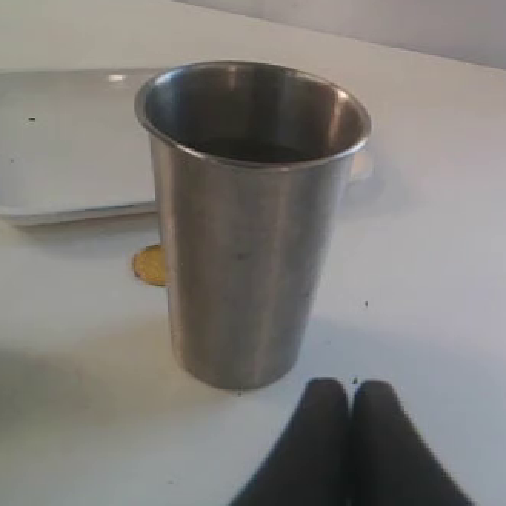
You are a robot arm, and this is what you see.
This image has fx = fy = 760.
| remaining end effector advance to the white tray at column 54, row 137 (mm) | 400 |
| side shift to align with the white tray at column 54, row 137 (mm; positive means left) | 186 |
